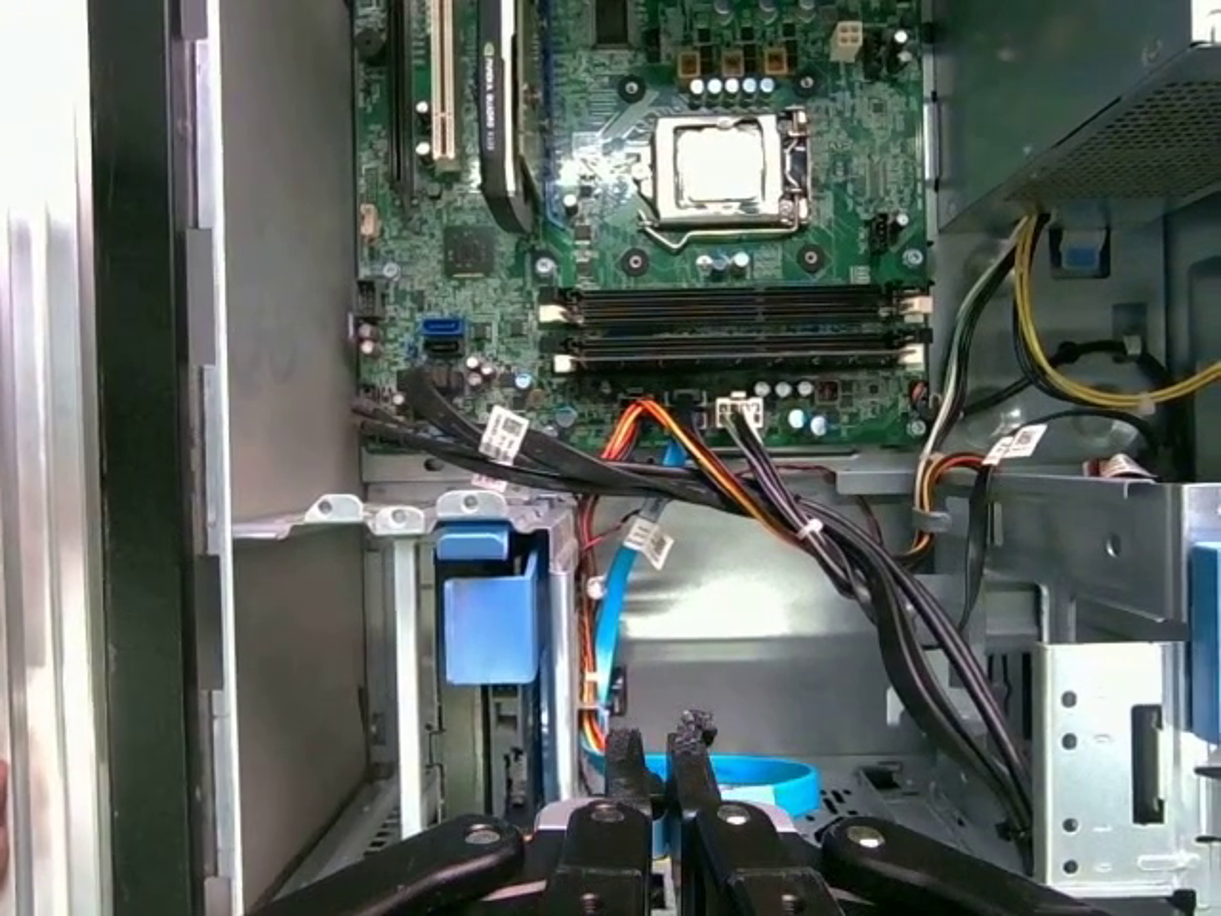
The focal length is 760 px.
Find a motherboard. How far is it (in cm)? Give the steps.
Location: (624, 199)
Opposite edges: (357, 225), (924, 225)
Apparent size = 924 - 357 = 567 px
Real size: about 24.3 cm
Depth = focal length * real size / apparent size = 760 * 24.3 / 567 = 32.6 cm
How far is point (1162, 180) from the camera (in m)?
0.27
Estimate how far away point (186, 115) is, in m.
0.17
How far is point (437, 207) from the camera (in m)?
0.33
